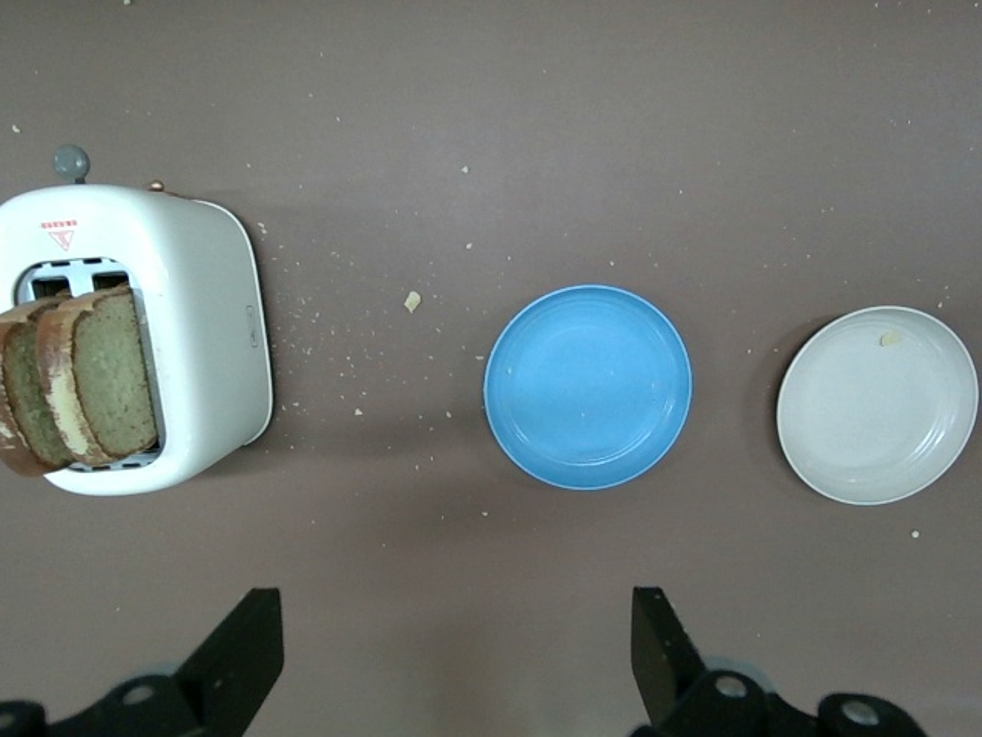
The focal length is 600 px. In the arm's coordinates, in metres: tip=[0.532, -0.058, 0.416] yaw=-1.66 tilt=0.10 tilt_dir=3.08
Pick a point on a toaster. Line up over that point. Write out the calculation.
Toaster: pixel (80, 238)
Where the gripper would land: (484, 355)
Offset right in the image ~ -0.269 m
Offset up in the image ~ 0.111 m
Image right, in the arm's axes = (cos(yaw), sin(yaw)) = (cos(-1.66), sin(-1.66)) = (-0.089, -0.996)
Image up, in the arm's axes = (-sin(yaw), cos(yaw)) = (0.996, -0.089)
Move = offset right * image right + offset up * image up = -0.269 * (-0.089, -0.996) + 0.111 * (0.996, -0.089) = (0.134, 0.258) m
Goal = tip + move = (0.532, -0.058) + (0.134, 0.258) = (0.666, 0.200) m
Length of the move = sqrt(0.134**2 + 0.258**2) = 0.291 m
Lined up before moving (within 0.02 m)? 0.291 >= 0.02, so no
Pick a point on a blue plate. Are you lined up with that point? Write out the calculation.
Blue plate: pixel (588, 380)
Where the gripper would land: (484, 355)
Offset right in the image ~ 0.101 m
Offset up in the image ~ -0.024 m
Image right, in the arm's axes = (cos(yaw), sin(yaw)) = (cos(-1.66), sin(-1.66)) = (-0.089, -0.996)
Image up, in the arm's axes = (-sin(yaw), cos(yaw)) = (0.996, -0.089)
Move = offset right * image right + offset up * image up = 0.101 * (-0.089, -0.996) + (-0.024) * (0.996, -0.089) = (-0.033, -0.098) m
Goal = tip + move = (0.532, -0.058) + (-0.033, -0.098) = (0.499, -0.156) m
Length of the move = sqrt((-0.033)**2 + (-0.098)**2) = 0.103 m
Lined up (within 0.02 m)? 0.103 >= 0.02, so no
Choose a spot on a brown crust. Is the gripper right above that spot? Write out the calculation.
Brown crust: pixel (19, 453)
Where the gripper would land: (484, 355)
Offset right in the image ~ -0.276 m
Offset up in the image ~ -0.017 m
Image right, in the arm's axes = (cos(yaw), sin(yaw)) = (cos(-1.66), sin(-1.66)) = (-0.089, -0.996)
Image up, in the arm's axes = (-sin(yaw), cos(yaw)) = (0.996, -0.089)
Move = offset right * image right + offset up * image up = -0.276 * (-0.089, -0.996) + (-0.017) * (0.996, -0.089) = (0.008, 0.276) m
Goal = tip + move = (0.532, -0.058) + (0.008, 0.276) = (0.540, 0.218) m
Length of the move = sqrt(0.008**2 + 0.276**2) = 0.276 m
Lined up (within 0.02 m)? 0.276 >= 0.02, so no
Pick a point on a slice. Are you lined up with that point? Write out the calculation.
Slice: pixel (89, 352)
Where the gripper would land: (484, 355)
Offset right in the image ~ -0.235 m
Offset up in the image ~ 0.041 m
Image right, in the arm's axes = (cos(yaw), sin(yaw)) = (cos(-1.66), sin(-1.66)) = (-0.089, -0.996)
Image up, in the arm's axes = (-sin(yaw), cos(yaw)) = (0.996, -0.089)
Move = offset right * image right + offset up * image up = -0.235 * (-0.089, -0.996) + 0.041 * (0.996, -0.089) = (0.062, 0.230) m
Goal = tip + move = (0.532, -0.058) + (0.062, 0.230) = (0.594, 0.172) m
Length of the move = sqrt(0.062**2 + 0.230**2) = 0.238 m
Lined up (within 0.02 m)? 0.238 >= 0.02, so no
